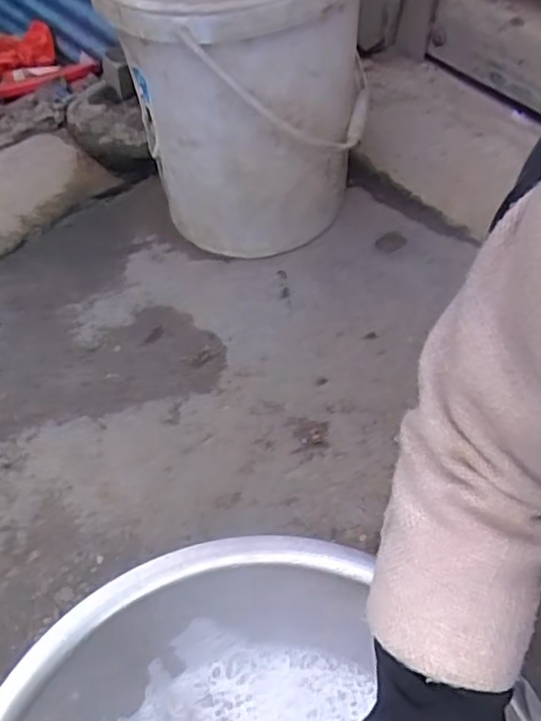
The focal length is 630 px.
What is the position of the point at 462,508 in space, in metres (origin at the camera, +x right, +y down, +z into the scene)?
(0.094, 0.074, 0.311)

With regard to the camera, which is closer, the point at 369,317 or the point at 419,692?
the point at 419,692

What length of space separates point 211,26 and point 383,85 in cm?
49.7

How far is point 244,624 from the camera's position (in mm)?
540

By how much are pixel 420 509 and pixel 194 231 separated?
0.64 metres

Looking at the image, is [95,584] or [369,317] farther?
[369,317]

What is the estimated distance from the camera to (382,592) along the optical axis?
337mm

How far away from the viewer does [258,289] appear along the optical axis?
85.0 cm

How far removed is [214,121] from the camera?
0.70 metres

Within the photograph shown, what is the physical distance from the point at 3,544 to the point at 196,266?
441 millimetres

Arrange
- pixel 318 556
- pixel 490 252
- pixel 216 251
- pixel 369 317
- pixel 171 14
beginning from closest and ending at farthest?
pixel 490 252
pixel 318 556
pixel 171 14
pixel 369 317
pixel 216 251

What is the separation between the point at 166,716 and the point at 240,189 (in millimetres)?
572

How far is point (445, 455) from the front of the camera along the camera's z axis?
1.010 feet

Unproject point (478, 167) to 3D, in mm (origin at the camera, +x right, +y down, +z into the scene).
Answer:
(291, -268, 911)

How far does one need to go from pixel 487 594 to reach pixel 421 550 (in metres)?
0.04

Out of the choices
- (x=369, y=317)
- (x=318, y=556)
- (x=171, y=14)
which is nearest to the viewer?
(x=318, y=556)

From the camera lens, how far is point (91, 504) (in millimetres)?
665

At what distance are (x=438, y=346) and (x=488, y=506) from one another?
0.278 feet

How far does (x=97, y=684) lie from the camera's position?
491 millimetres

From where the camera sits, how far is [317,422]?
28.27 inches

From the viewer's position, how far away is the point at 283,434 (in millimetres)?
712

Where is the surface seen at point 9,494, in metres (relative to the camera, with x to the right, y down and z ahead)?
(-0.285, 0.148, 0.677)

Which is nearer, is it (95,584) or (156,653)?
(156,653)
